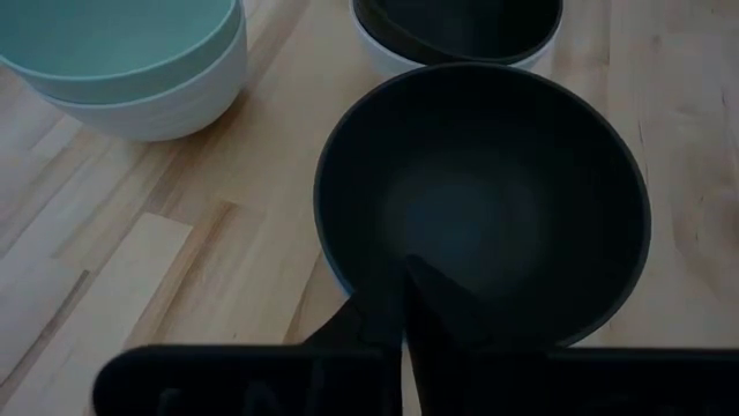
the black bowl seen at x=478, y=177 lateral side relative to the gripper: Right.
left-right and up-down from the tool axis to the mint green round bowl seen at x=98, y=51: 22.1 cm to the left, 7.5 cm up.
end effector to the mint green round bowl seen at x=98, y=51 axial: 21.1 cm.
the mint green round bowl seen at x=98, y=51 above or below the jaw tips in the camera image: Above.
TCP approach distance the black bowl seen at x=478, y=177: 12.2 cm.
